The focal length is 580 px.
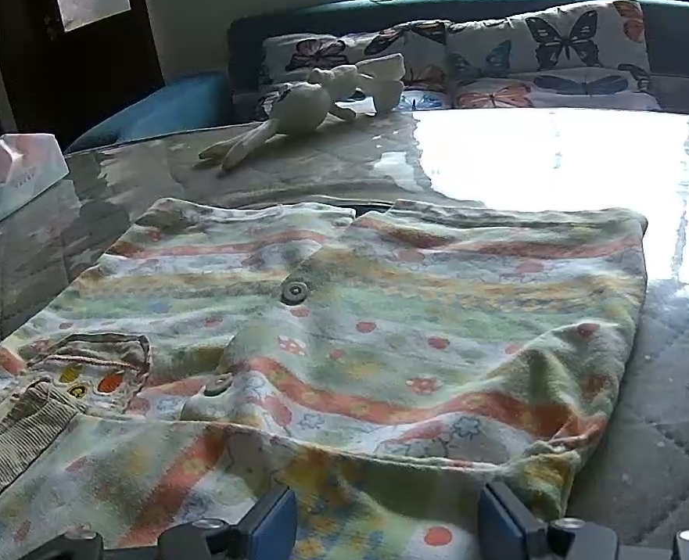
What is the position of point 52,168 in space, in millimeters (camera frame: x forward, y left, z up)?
(578, 321, 131)

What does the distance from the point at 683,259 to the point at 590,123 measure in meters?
0.251

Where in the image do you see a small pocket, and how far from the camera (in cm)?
(104, 364), 26.8 cm

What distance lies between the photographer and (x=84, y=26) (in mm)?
2288

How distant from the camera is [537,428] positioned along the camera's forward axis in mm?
178

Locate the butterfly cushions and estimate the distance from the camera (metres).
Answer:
(543,50), 1.503 metres

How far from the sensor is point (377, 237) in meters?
0.322

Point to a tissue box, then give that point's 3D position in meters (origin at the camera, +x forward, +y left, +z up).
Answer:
(2, 179), at (0.526, 0.355, 0.115)

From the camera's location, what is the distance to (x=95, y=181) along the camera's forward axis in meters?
0.557

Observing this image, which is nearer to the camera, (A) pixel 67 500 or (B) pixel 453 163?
(A) pixel 67 500

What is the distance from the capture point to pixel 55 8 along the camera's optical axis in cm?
231.5

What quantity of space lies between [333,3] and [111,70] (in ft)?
3.740

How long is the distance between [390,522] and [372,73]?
0.501m

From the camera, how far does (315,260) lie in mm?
307

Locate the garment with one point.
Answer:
[307,349]

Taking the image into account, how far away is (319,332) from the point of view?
0.261 meters

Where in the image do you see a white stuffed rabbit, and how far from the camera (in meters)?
[307, 109], 0.531 meters

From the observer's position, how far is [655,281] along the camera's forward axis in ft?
0.847

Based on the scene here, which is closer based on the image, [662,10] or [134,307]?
[134,307]

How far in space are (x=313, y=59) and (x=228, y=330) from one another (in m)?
1.602

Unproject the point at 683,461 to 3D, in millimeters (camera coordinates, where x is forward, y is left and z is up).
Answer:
(164, -114, -58)

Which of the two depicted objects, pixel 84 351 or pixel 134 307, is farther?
pixel 134 307
